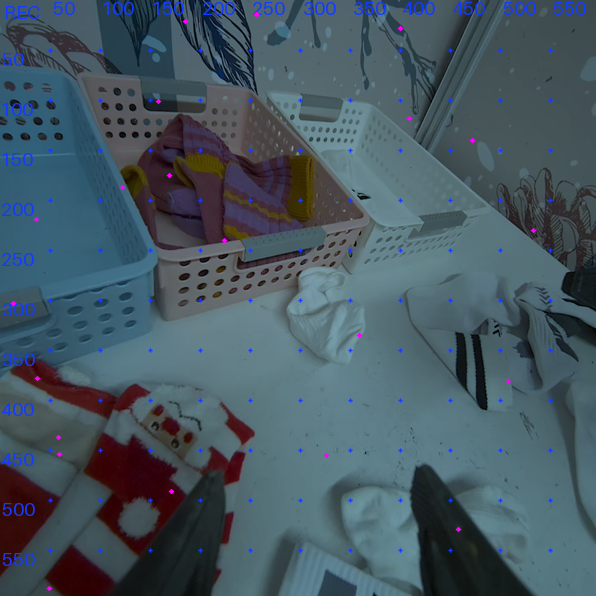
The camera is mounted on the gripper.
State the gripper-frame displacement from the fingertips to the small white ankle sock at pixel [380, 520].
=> 4.3 cm to the right, 13.3 cm down, 6.8 cm forward.
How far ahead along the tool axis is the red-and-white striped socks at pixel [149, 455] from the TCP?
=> About 7.5 cm.
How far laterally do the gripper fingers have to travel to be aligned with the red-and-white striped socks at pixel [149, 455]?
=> 9.8 cm to the left.
